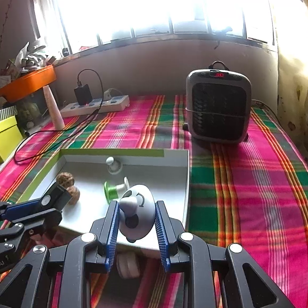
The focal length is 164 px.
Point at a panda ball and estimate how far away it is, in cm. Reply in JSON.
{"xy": [137, 212], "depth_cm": 11.0}
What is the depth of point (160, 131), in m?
0.34
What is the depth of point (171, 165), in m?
0.25
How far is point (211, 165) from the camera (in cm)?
24.4
